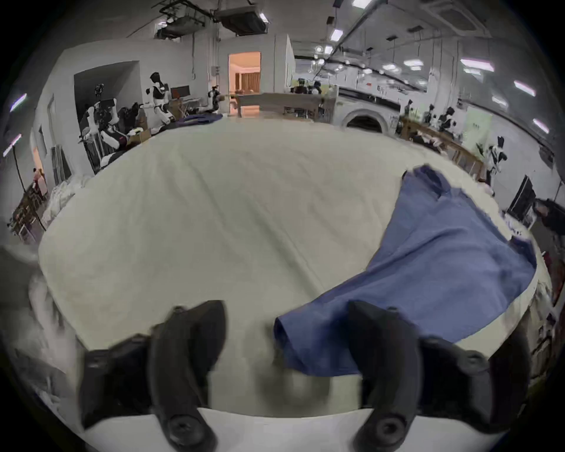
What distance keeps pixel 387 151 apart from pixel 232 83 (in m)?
6.500

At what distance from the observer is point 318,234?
19.3 cm

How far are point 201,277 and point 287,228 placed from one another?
0.110 metres

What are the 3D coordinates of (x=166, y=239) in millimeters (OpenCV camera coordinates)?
(-141, 15, 173)

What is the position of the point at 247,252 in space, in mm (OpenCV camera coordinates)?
(-37, 27, 172)

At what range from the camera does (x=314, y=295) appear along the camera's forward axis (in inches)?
5.60

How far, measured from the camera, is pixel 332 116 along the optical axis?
3.777 ft

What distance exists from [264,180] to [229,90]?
21.818 ft

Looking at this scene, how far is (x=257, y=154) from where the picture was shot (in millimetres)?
357

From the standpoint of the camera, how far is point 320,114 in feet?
4.412

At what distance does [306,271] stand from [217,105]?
3972 millimetres

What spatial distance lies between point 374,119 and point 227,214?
149.3cm

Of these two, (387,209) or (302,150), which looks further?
(302,150)

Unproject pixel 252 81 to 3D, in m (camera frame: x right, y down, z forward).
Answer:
(-1.041, -5.000, 4.308)

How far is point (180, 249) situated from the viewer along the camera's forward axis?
0.542ft

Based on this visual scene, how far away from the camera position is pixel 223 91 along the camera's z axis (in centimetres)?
447.6

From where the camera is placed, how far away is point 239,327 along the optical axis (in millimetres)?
120

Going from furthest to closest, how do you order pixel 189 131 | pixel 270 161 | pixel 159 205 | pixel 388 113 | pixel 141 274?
pixel 388 113 → pixel 189 131 → pixel 270 161 → pixel 159 205 → pixel 141 274

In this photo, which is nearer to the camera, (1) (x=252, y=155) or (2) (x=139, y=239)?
(2) (x=139, y=239)

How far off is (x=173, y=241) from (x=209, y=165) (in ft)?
0.669

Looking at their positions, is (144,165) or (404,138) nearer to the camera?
(144,165)

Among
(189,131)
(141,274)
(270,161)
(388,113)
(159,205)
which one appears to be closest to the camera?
(141,274)

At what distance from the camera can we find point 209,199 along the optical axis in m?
0.231
